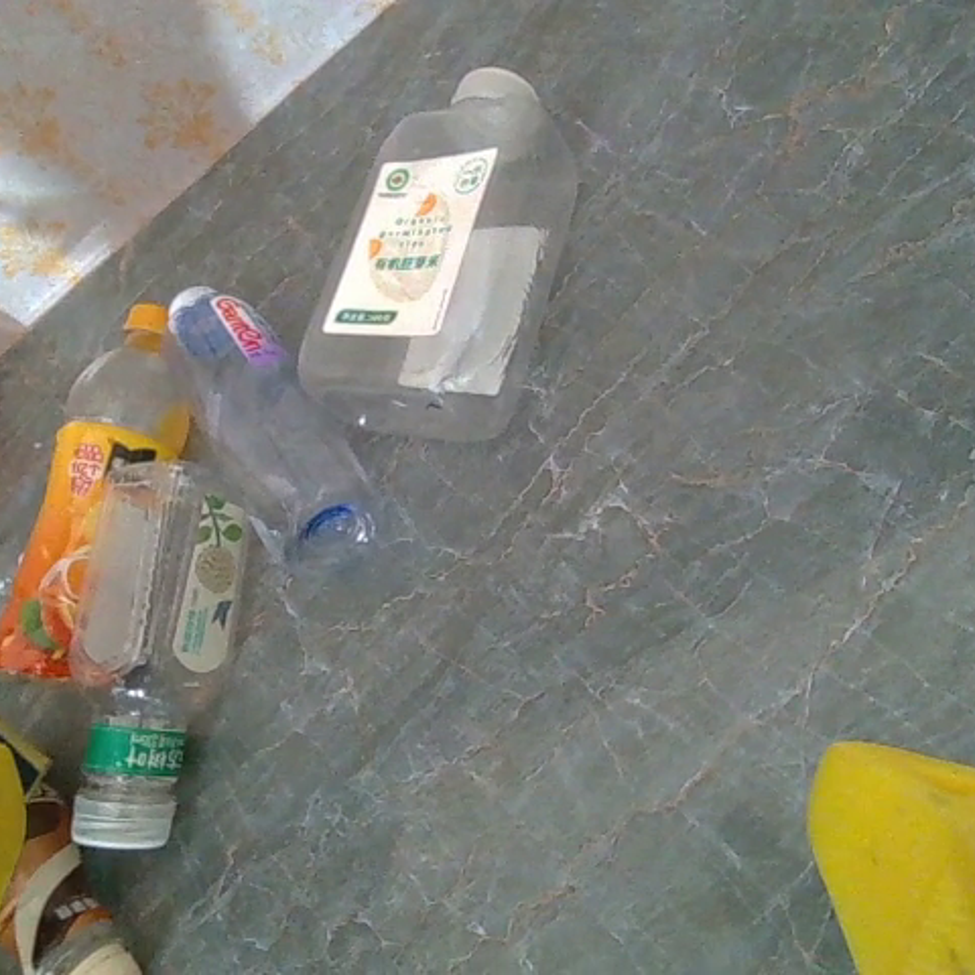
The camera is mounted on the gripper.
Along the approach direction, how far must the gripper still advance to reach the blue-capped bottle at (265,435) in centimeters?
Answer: The gripper's remaining advance to be level with the blue-capped bottle at (265,435) is 24.3 centimeters.
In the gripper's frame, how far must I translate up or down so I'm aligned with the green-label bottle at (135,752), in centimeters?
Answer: The up/down move of the end effector in its own frame that lines it up with the green-label bottle at (135,752) is 17.2 centimeters down.
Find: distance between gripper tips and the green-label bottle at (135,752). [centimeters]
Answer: Distance from the claw tips to the green-label bottle at (135,752) is estimated at 27.2 centimeters.
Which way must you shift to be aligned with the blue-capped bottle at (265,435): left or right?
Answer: Relative to my fingers, the blue-capped bottle at (265,435) is on my left.
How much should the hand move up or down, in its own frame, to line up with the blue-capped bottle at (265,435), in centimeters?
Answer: The TCP, moving up or down in the gripper frame to center on the blue-capped bottle at (265,435), needs to go 5.8 centimeters down.
